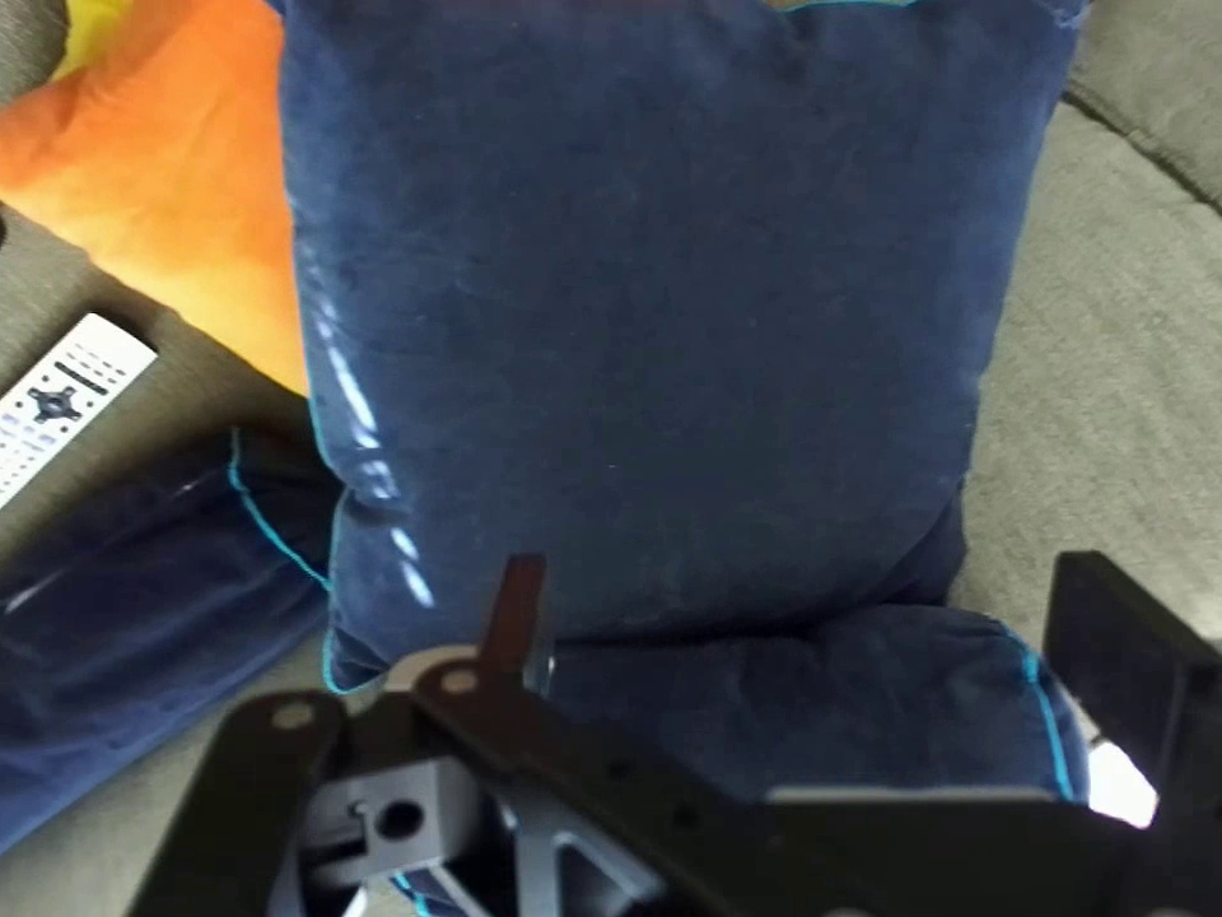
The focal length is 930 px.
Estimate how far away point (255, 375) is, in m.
0.734
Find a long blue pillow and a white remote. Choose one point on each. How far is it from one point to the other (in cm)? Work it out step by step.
Long blue pillow: pixel (82, 650), depth: about 66.6 cm
White remote: pixel (35, 418), depth: about 66.6 cm
Difference across the image: about 16.9 cm
Depth difference = 66.6 - 66.6 = 0.0 cm
Distance = sqrt(difference across the image^2 + depth difference^2) = sqrt(16.9^2 + 0.0^2) = 16.9 cm
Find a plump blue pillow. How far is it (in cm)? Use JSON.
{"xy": [814, 702], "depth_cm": 51.4}
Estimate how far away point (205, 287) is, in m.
0.506
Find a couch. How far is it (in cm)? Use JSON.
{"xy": [1183, 408], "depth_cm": 63.3}
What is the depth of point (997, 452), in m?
0.654
